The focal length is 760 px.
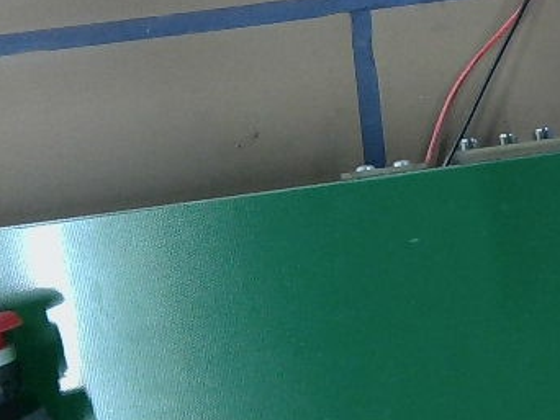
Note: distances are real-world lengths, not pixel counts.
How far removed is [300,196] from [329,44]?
100mm

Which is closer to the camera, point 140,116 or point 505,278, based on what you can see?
point 505,278

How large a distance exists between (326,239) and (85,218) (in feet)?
0.30

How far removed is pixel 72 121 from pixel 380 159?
146mm

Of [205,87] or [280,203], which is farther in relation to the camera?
[205,87]

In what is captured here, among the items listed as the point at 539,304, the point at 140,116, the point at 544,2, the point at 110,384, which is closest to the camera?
the point at 539,304

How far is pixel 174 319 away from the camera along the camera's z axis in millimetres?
298

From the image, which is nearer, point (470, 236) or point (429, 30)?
point (470, 236)

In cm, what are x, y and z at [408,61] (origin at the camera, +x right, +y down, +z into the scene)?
(6.0, -6.9, 35.4)

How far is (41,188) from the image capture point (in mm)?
377

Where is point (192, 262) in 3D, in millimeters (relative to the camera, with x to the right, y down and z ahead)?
(-33, 20, 297)

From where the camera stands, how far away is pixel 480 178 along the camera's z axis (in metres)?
0.28

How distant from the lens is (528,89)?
0.34 meters

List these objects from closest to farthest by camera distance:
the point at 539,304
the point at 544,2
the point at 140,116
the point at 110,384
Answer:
the point at 539,304 < the point at 110,384 < the point at 544,2 < the point at 140,116

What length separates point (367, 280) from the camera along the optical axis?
28.7 cm

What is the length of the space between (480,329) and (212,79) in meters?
0.17

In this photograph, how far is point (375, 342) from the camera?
28.7cm

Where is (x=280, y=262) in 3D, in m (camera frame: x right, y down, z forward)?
(0.000, 0.020, 0.292)

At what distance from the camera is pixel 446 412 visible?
0.925 feet

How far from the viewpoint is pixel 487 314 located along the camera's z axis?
0.28 m

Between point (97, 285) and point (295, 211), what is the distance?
82 millimetres

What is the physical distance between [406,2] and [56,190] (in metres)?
0.19

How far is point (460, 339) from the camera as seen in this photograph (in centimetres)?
28.2
